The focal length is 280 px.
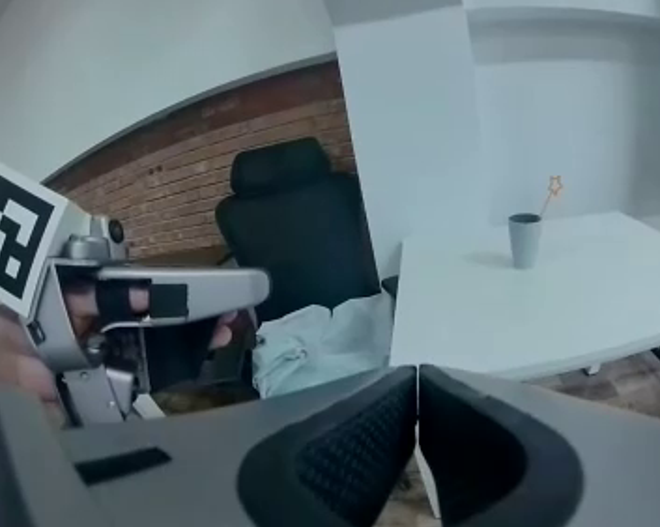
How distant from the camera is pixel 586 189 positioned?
78.3 cm

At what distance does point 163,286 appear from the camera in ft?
0.53

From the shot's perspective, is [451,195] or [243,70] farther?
[243,70]

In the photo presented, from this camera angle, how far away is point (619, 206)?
75.1 centimetres

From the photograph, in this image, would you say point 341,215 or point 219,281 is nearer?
point 219,281

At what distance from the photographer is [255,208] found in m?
1.00

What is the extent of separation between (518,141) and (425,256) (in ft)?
1.98

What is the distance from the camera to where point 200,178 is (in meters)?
1.32

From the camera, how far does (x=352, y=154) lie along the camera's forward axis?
1.05 meters

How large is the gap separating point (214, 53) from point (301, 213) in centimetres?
70.9

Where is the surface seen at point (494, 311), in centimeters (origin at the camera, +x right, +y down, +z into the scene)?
(29.8, 9.7, 46.1)

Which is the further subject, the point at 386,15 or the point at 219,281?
the point at 386,15

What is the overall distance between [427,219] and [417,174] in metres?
0.15

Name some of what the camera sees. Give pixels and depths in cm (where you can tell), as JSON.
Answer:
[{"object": "star stick", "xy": [554, 193]}, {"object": "cup", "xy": [526, 242], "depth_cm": 51.1}]

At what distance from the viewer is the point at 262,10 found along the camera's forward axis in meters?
0.80

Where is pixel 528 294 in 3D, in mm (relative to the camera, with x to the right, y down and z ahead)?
(384, 71, 465)

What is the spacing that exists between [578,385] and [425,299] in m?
0.98

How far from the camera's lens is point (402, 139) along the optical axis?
797mm
